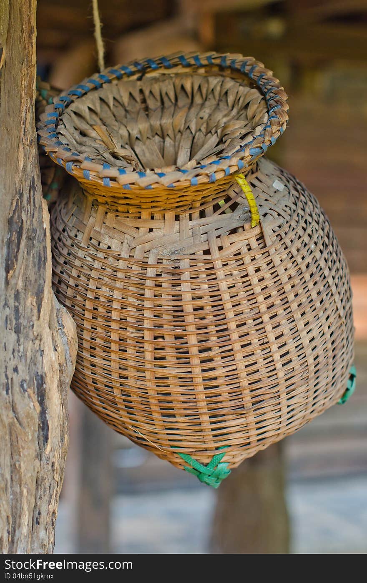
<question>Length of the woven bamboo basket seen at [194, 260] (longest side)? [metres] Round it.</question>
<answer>0.29 metres</answer>
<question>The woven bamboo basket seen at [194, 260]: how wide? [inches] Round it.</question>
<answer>8 inches</answer>
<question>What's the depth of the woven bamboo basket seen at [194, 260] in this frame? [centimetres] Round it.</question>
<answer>63 centimetres</answer>
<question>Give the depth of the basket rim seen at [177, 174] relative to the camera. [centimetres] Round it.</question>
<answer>60 centimetres</answer>
